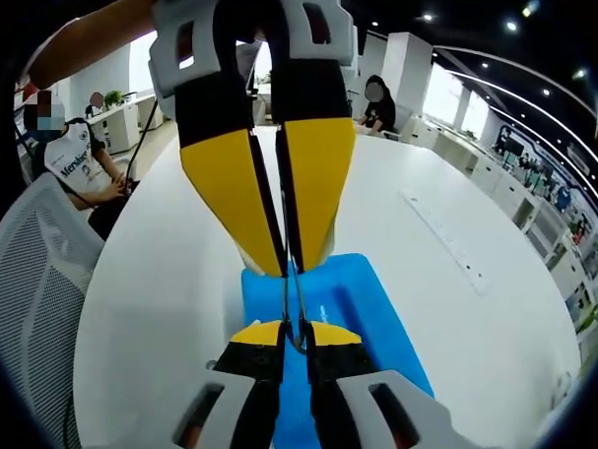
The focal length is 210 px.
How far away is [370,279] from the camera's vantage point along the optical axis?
184 mm

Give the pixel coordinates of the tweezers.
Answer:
(285, 225)

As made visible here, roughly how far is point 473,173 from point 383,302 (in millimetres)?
2627

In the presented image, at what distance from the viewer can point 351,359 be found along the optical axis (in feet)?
0.218

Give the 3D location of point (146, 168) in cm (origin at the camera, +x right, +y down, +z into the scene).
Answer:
(-170.9, -63.5, 182.3)

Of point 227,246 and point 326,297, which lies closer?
point 326,297

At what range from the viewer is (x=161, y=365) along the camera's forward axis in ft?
0.419

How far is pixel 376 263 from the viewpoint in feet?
0.872

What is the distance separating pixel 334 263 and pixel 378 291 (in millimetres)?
51

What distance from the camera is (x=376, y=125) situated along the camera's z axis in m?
1.875

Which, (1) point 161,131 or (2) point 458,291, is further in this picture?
(1) point 161,131

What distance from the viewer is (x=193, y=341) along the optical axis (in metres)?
0.157

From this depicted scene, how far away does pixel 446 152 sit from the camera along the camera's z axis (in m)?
2.266

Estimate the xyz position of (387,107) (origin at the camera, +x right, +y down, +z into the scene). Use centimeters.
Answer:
(91.7, -121.5, 178.0)

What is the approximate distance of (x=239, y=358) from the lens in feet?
0.217

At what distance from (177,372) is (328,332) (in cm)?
15.4

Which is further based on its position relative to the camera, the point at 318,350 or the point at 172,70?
the point at 318,350

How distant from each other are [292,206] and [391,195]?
16.35 inches
